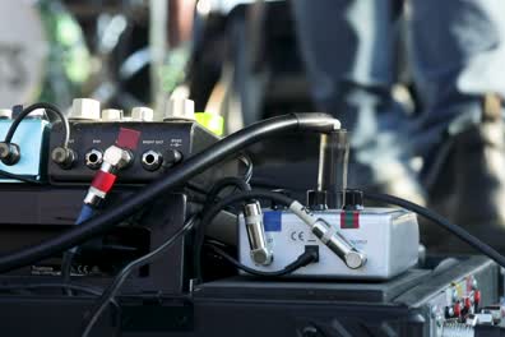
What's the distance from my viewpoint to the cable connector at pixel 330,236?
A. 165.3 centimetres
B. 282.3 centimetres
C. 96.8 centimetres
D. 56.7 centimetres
C
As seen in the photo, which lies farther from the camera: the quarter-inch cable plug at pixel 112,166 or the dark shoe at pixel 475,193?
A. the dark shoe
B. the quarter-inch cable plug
A
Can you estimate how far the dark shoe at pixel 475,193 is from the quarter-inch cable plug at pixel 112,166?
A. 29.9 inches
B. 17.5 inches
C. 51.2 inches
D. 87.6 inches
A
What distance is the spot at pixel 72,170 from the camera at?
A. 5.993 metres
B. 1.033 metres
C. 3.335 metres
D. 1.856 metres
B
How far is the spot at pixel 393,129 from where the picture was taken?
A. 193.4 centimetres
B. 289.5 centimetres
A
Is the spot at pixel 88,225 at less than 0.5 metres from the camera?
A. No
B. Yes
A
